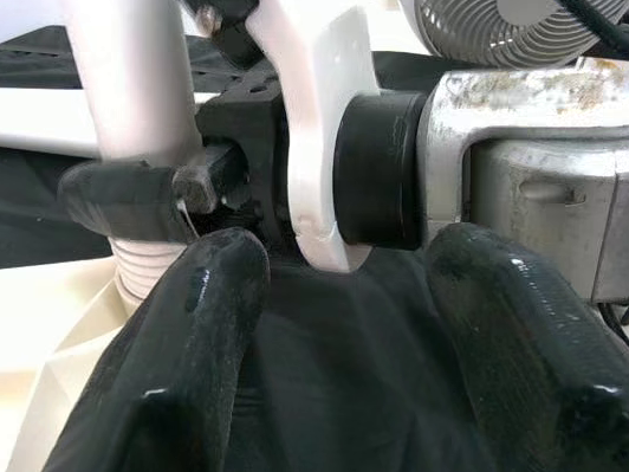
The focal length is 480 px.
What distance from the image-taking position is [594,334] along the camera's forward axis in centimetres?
6.0

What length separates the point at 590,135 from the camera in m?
0.101

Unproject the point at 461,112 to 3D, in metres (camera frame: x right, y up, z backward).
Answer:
(0.033, 0.028, -0.109)

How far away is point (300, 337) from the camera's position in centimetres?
22.0

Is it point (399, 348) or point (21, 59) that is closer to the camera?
point (399, 348)

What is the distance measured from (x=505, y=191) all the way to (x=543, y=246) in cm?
1.5

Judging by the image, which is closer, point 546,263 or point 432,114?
point 546,263

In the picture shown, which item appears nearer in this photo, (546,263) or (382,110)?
(546,263)

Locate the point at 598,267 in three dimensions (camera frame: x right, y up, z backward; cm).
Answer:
(6.3, -0.7, -10.8)

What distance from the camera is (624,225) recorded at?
101 mm

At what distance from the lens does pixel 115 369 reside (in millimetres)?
60

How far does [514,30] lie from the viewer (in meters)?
0.546

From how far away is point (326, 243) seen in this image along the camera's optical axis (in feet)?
0.409

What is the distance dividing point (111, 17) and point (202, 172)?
57 mm

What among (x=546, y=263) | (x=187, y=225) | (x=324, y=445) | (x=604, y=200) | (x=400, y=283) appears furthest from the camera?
(x=400, y=283)

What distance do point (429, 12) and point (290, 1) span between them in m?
0.523

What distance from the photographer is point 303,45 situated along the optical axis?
10.5cm

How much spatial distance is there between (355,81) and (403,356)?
132mm

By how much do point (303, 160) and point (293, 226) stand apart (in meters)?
0.019

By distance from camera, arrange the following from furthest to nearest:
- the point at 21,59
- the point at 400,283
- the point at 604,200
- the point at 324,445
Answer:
the point at 21,59
the point at 400,283
the point at 324,445
the point at 604,200

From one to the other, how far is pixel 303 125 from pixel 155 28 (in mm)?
62

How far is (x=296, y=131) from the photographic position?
116 mm

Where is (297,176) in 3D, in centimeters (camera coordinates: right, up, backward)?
(-0.4, 1.5, -11.7)
